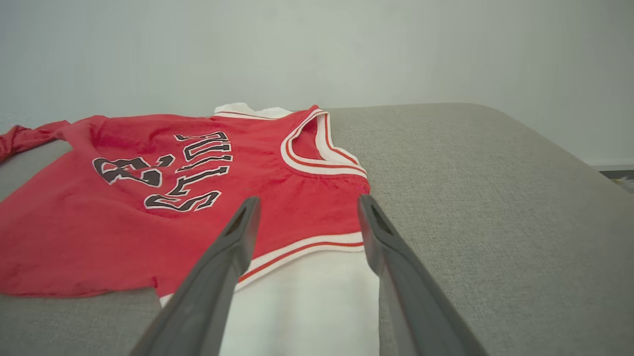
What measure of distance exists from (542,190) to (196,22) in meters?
0.703

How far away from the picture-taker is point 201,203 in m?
0.235

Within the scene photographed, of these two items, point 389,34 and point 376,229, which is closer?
point 376,229

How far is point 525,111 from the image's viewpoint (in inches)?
25.19

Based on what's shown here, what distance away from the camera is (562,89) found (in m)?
0.602

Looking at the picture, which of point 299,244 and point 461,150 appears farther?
point 461,150

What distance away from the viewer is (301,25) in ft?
1.782

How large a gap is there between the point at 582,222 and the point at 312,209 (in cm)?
24.0

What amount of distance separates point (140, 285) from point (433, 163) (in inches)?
11.83

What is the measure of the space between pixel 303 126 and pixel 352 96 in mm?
352

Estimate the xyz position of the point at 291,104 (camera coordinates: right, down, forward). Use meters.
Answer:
(-0.068, -0.244, 0.643)

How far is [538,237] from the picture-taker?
19.6 centimetres

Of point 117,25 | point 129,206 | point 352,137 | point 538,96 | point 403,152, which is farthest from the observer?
point 538,96

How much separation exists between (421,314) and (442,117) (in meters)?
0.403

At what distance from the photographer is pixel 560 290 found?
0.164 meters

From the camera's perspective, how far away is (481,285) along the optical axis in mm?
172

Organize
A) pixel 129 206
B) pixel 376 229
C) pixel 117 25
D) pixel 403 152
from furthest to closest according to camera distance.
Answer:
1. pixel 117 25
2. pixel 403 152
3. pixel 129 206
4. pixel 376 229

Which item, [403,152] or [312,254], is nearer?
[312,254]

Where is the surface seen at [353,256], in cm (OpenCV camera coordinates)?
(2.8, 4.7, 18.9)

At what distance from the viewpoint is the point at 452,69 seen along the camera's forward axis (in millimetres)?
588

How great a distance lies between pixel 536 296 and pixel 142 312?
279 mm

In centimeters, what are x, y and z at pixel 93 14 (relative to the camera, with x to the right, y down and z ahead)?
(-52.0, -42.2, 53.1)

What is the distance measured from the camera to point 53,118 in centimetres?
67.5
